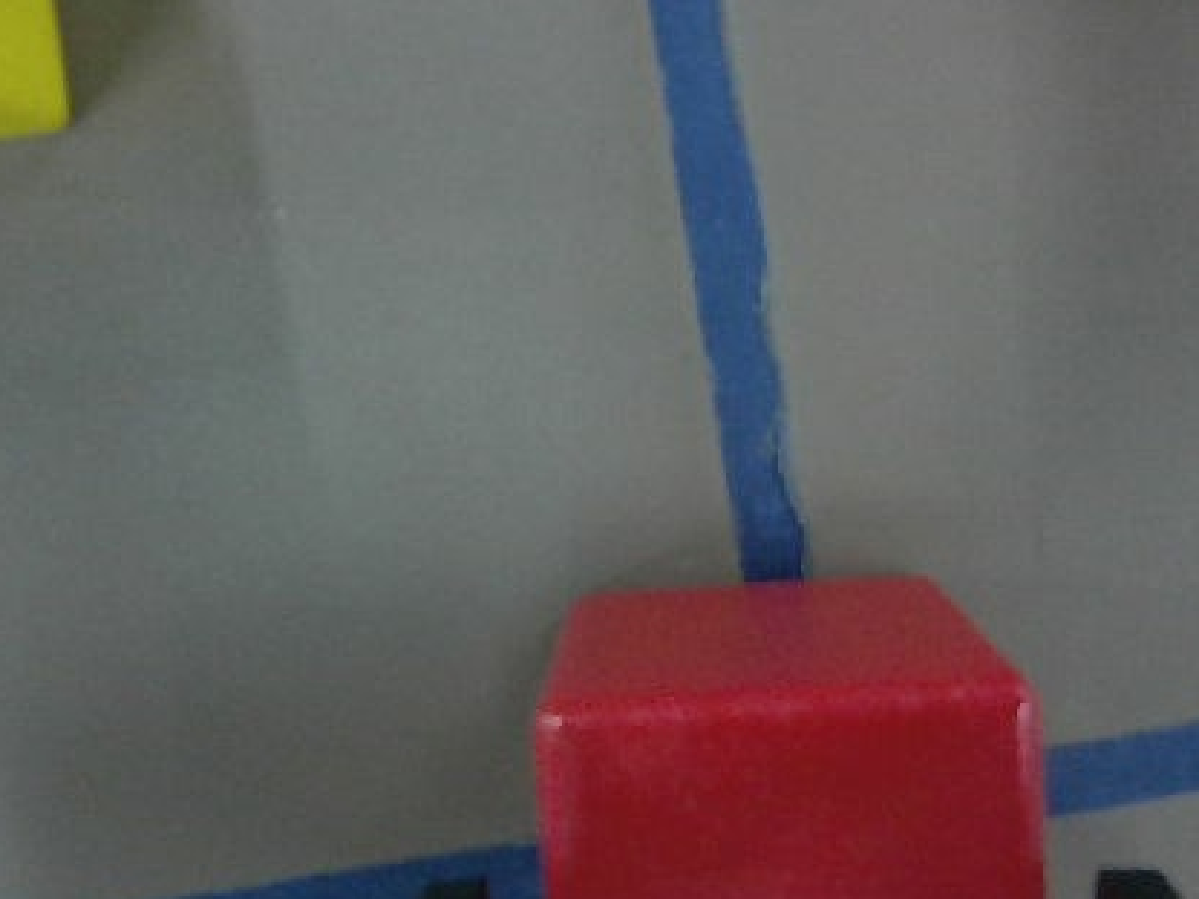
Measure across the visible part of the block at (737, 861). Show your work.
True span ~ 4.9 cm
Edge pixels: (544, 864), (1045, 857)
Span in the image = sqrt((1045 - 544)**2 + (864 - 857)**2) = 501 px
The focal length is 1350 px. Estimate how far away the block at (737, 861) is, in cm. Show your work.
Distance = focal length * true span / span in the image = 1350 * 4.9 / 501 = 13.2 cm
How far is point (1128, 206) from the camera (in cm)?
16.9
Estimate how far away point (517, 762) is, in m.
0.181
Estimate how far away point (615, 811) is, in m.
0.130
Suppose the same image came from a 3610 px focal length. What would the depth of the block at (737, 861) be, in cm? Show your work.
Distance = focal length * true span / span in the image = 3610 * 4.9 / 501 = 35.3 cm
